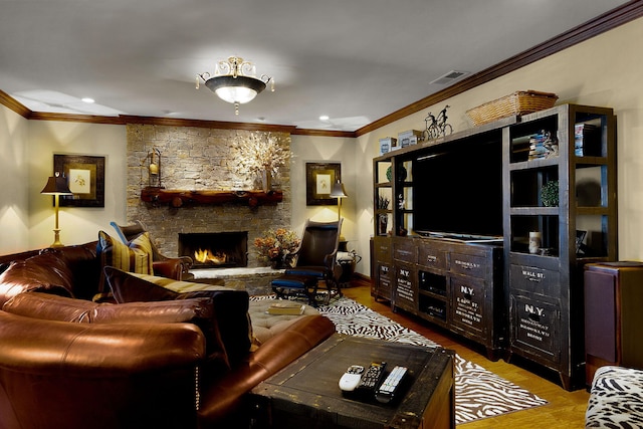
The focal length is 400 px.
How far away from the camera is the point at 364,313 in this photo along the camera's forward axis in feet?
15.3

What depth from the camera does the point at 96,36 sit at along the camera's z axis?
3.19m

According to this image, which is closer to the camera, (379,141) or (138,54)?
(138,54)

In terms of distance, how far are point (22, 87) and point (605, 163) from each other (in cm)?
571

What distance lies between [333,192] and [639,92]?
4.27 meters

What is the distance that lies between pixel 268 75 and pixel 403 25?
1.60 meters

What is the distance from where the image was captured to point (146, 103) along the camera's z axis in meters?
5.19

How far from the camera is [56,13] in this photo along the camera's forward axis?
281 centimetres

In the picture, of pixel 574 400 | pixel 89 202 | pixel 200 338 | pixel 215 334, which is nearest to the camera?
pixel 200 338

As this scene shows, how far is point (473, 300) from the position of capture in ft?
11.4

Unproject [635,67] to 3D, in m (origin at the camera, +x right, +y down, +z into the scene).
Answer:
(2.18, -1.02, 2.76)

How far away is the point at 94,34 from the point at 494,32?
3168 mm

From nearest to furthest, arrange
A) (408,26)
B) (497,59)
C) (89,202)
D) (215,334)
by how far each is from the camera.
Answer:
(215,334)
(408,26)
(497,59)
(89,202)

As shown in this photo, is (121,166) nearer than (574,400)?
No

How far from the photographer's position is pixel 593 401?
1.60m

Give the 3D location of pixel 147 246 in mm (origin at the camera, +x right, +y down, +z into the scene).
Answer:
(-1647, 304, 3764)

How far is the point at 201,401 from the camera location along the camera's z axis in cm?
114

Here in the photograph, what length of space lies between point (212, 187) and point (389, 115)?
292 centimetres

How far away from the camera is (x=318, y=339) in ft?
5.97

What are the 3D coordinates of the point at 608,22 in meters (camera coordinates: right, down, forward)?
(2.08, -1.39, 2.88)

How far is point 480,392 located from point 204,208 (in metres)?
4.79

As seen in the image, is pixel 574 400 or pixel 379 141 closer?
pixel 574 400

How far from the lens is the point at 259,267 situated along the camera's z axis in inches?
253
